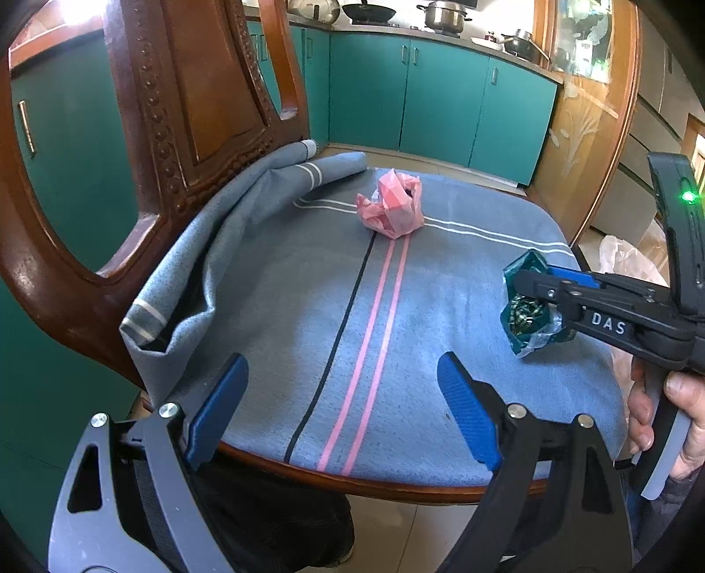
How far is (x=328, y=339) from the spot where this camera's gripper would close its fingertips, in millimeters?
65

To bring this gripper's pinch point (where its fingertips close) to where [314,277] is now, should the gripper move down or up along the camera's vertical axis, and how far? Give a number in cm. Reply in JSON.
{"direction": "up", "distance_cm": 4.0}

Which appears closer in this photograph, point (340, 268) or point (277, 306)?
point (277, 306)

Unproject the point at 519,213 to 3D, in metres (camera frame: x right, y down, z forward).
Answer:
(0.248, -0.097, 0.306)

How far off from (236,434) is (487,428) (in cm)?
14.0

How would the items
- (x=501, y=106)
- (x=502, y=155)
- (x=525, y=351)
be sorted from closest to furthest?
(x=525, y=351) → (x=501, y=106) → (x=502, y=155)

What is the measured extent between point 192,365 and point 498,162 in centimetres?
169.5

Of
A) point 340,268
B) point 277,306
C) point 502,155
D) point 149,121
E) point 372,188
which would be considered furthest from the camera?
point 502,155

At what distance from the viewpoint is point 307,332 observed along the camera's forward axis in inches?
7.82

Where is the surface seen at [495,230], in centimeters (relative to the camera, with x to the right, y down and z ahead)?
(18.7, -6.4, 28.5)

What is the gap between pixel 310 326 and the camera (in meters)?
0.202

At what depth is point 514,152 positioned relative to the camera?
3.893ft

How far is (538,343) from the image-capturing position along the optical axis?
0.152 metres

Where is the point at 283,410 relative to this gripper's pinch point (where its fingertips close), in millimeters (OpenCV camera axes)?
(-35, 45, 23)

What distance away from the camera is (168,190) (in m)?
0.150

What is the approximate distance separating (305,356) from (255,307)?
61 millimetres

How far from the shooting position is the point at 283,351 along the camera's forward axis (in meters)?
0.186

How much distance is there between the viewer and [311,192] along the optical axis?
333 mm

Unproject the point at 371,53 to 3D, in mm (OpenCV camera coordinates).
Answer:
(157, -1192, 1021)

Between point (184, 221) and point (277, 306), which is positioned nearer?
point (184, 221)

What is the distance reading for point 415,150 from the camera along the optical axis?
1.391 m

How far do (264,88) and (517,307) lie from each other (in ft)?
1.063

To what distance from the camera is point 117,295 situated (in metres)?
0.116

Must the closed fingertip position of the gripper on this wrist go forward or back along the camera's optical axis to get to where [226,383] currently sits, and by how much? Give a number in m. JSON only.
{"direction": "back", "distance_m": 0.044}

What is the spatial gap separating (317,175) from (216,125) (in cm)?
12.9

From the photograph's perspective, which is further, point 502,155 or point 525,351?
point 502,155

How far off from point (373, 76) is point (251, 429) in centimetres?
155.5
